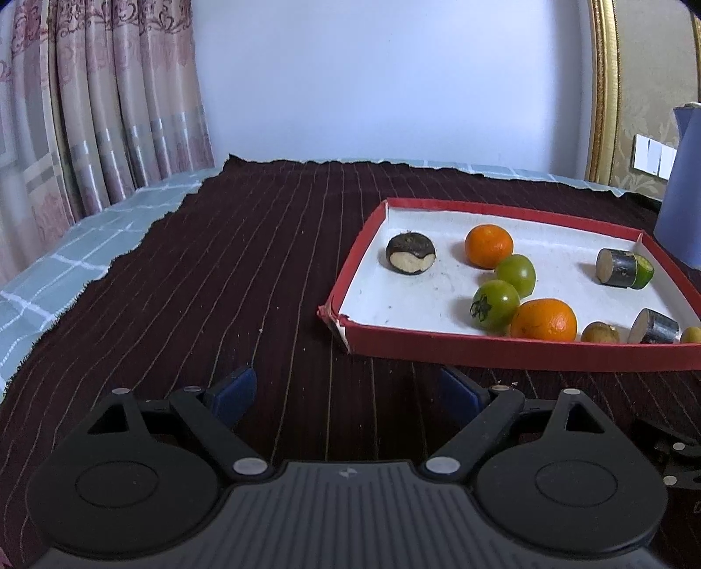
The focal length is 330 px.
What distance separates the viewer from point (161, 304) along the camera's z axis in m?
0.26

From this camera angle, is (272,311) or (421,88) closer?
(272,311)

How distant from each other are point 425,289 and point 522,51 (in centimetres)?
79.4

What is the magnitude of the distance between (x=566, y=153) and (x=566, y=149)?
1.0 cm

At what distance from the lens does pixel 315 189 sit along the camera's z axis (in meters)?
0.48

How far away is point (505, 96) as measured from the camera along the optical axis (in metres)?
0.67

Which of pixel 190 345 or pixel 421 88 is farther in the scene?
pixel 421 88

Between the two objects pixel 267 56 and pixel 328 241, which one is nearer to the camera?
pixel 328 241

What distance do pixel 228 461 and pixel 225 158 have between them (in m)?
1.20

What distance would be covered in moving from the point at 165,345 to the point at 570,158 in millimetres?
970

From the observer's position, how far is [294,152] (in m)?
0.98

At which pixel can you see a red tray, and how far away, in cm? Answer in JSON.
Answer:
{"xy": [482, 354], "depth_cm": 16.9}

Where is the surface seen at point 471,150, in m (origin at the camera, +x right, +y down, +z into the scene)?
(0.339, -0.388, 0.799)

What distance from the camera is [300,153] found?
975 millimetres

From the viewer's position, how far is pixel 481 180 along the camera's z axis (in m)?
0.49

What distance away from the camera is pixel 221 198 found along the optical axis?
48.3cm

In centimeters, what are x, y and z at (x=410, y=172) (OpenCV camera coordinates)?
(10.8, -20.6, 53.7)

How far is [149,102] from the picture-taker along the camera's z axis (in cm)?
79.4
